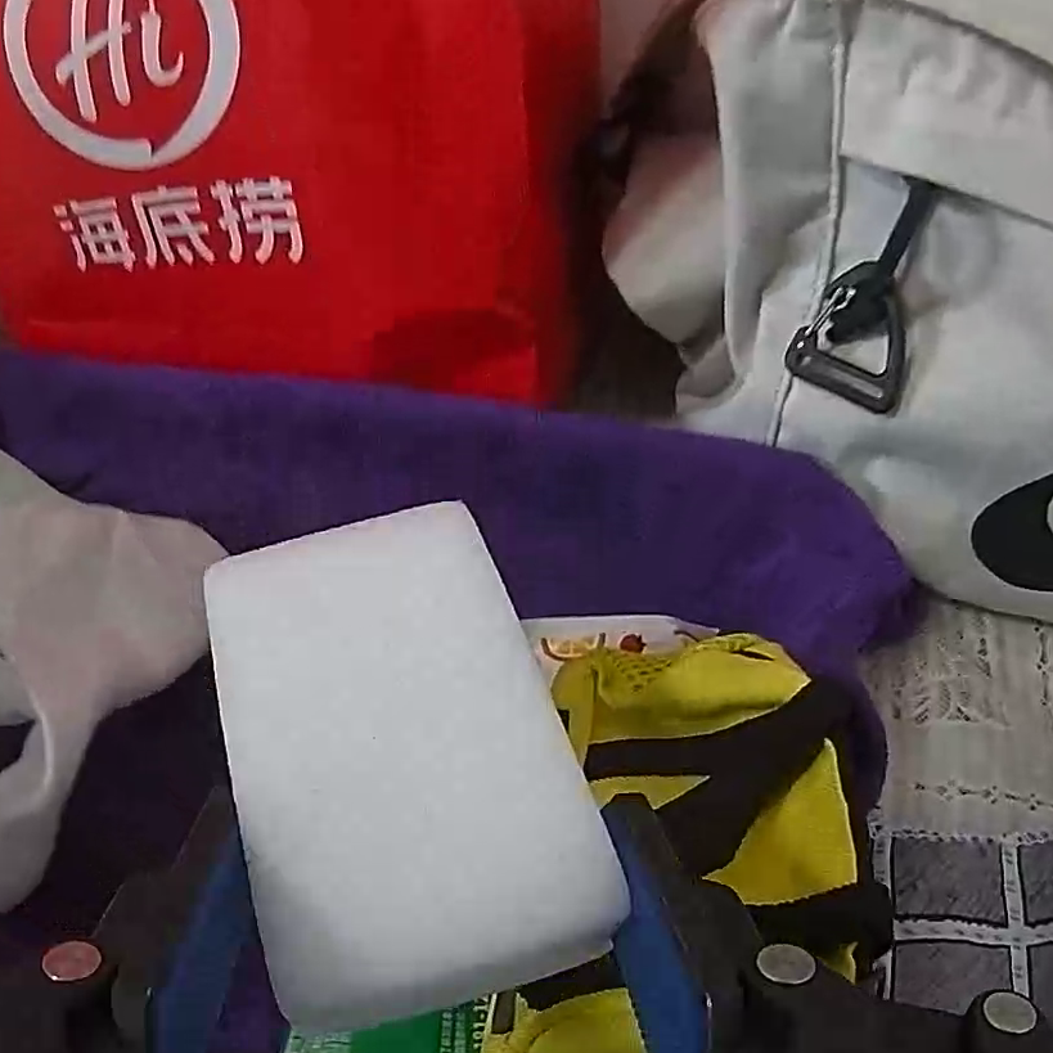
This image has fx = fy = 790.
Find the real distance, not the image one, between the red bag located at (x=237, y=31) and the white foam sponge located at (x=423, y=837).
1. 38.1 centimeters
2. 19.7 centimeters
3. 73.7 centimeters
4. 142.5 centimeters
2. 19.7 centimeters
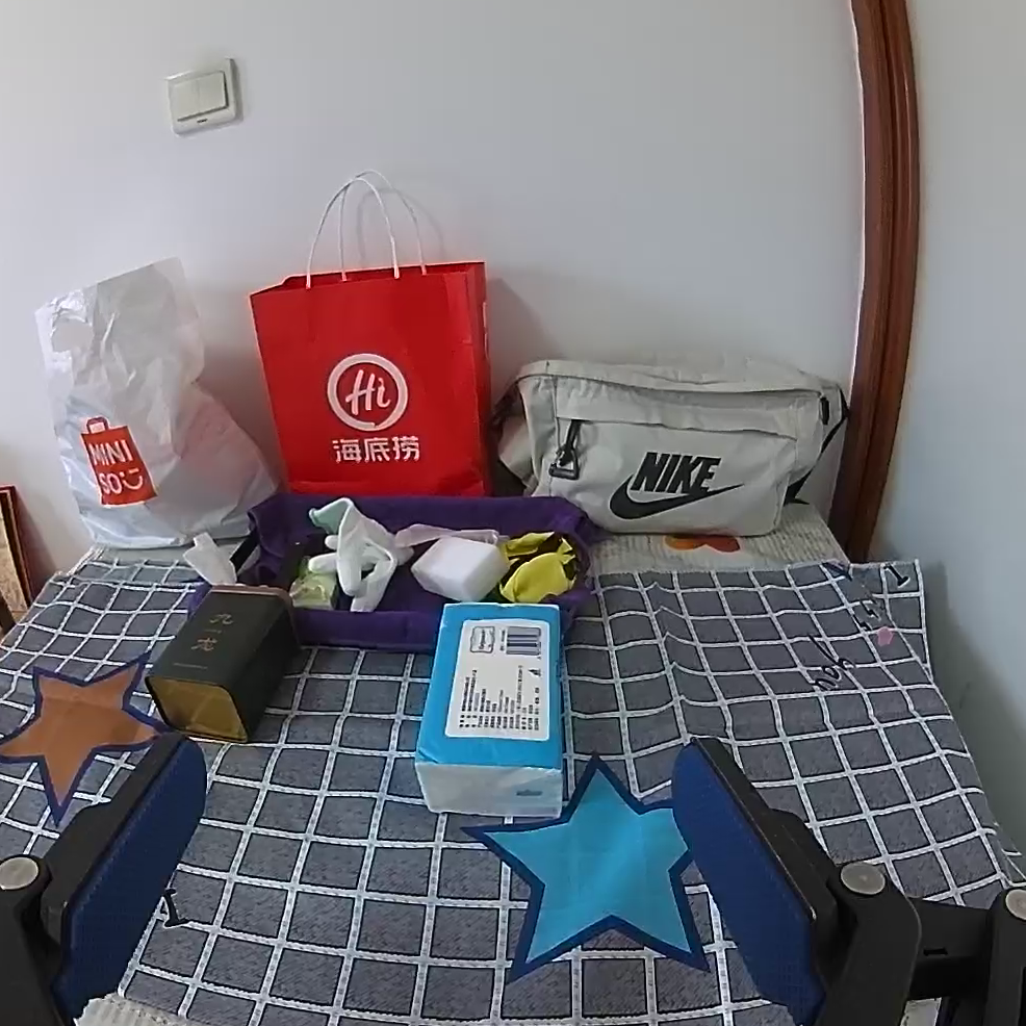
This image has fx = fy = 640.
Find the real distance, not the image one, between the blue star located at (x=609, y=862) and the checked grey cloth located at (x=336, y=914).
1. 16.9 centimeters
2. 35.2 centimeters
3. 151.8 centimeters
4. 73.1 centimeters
1. 16.9 centimeters
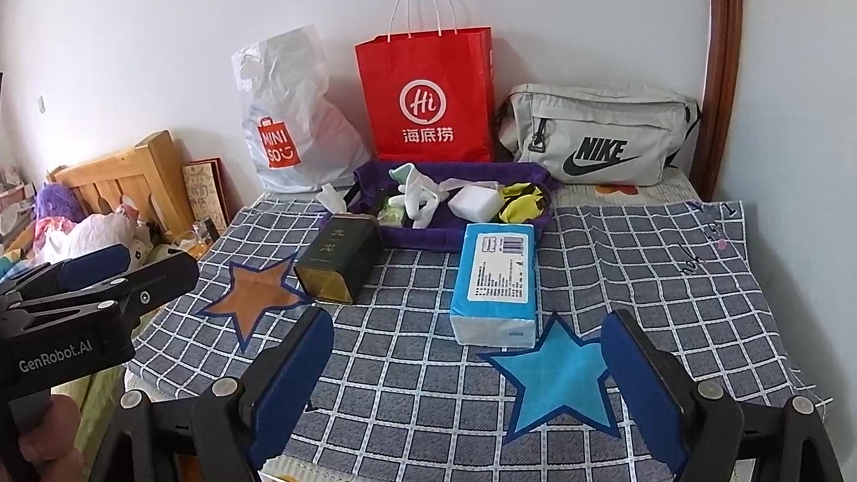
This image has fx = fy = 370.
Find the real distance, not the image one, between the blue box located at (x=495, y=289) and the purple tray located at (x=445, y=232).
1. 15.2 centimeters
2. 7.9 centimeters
1. 15.2 centimeters
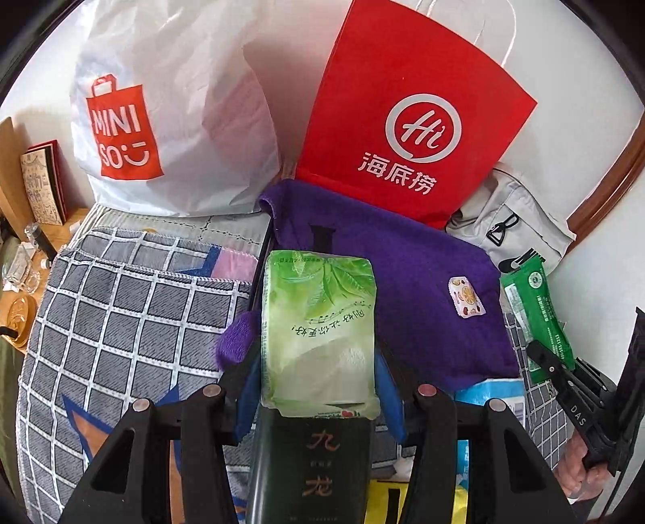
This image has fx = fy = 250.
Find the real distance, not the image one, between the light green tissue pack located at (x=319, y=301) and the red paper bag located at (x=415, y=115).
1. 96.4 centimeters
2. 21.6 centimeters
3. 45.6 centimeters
2. 21.6 centimeters
